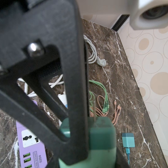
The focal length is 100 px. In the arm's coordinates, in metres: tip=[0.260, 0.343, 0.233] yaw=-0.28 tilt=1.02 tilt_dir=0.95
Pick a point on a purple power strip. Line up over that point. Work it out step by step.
Purple power strip: at (30, 151)
Where the gripper would land: (86, 152)
Error right in the picture ≈ -0.033 m
Error up in the picture ≈ -0.003 m
Picture right, in the arm's axes = (cos(yaw), sin(yaw)) = (cos(-0.28), sin(-0.28)) = (0.961, -0.276)
Picture up, in the arm's axes = (-sin(yaw), cos(yaw)) = (0.276, 0.961)
Move = error right · picture right + error up · picture up = -0.033 · (0.961, -0.276) + (-0.003) · (0.276, 0.961) = (-0.033, 0.006) m
Target = tip + move = (0.260, 0.343) + (-0.033, 0.006) = (0.227, 0.349) m
Distance to move = √((-0.033)² + 0.006²) = 0.034 m
Lined up before moving (within 0.02 m)? 0.034 ≥ 0.02, so no
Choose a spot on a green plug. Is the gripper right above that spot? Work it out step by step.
Green plug: at (87, 161)
Where the gripper would land: (86, 152)
Error right in the picture ≈ -0.012 m
Error up in the picture ≈ -0.005 m
Picture right, in the arm's axes = (cos(yaw), sin(yaw)) = (cos(-0.28), sin(-0.28)) = (0.961, -0.276)
Picture up, in the arm's axes = (-sin(yaw), cos(yaw)) = (0.276, 0.961)
Move = error right · picture right + error up · picture up = -0.012 · (0.961, -0.276) + (-0.005) · (0.276, 0.961) = (-0.013, -0.001) m
Target = tip + move = (0.260, 0.343) + (-0.013, -0.001) = (0.247, 0.342) m
Distance to move = √((-0.013)² + (-0.001)²) = 0.013 m
Lined up (within 0.02 m)? 0.013 < 0.02, so yes
